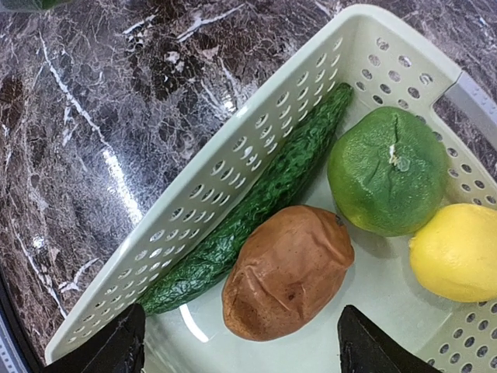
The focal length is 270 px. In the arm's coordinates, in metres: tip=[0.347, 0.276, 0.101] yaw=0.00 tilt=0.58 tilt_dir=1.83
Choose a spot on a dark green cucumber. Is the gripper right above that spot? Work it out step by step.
Dark green cucumber: at (204, 267)
Spot straight below the gripper: (251, 301)
Error right in the picture ~ -0.035 m
Error up in the picture ~ 0.009 m
Picture right, in the arm's axes = (cos(yaw), sin(yaw)) = (cos(0.00), sin(0.00)) = (1.000, 0.000)
Picture up, in the arm's axes = (-sin(yaw), cos(yaw)) = (0.000, 1.000)
Move = error right * picture right + error up * picture up = -0.035 * (1.000, 0.000) + 0.009 * (0.000, 1.000) = (-0.035, 0.009) m
Goal = tip + move = (0.347, 0.276) + (-0.035, 0.009) = (0.312, 0.285) m
Length of the move = sqrt((-0.035)**2 + 0.009**2) = 0.036 m
Lined up (within 0.02 m)? 0.036 >= 0.02, so no
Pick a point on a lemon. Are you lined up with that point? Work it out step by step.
Lemon: at (453, 256)
Spot straight below the gripper: (251, 301)
Error right in the picture ~ 0.111 m
Error up in the picture ~ 0.015 m
Picture right, in the arm's axes = (cos(yaw), sin(yaw)) = (cos(0.00), sin(0.00)) = (1.000, 0.000)
Picture up, in the arm's axes = (-sin(yaw), cos(yaw)) = (0.000, 1.000)
Move = error right * picture right + error up * picture up = 0.111 * (1.000, 0.000) + 0.015 * (0.000, 1.000) = (0.111, 0.015) m
Goal = tip + move = (0.347, 0.276) + (0.111, 0.015) = (0.458, 0.291) m
Length of the move = sqrt(0.111**2 + 0.015**2) = 0.112 m
Lined up (within 0.02 m)? 0.112 >= 0.02, so no
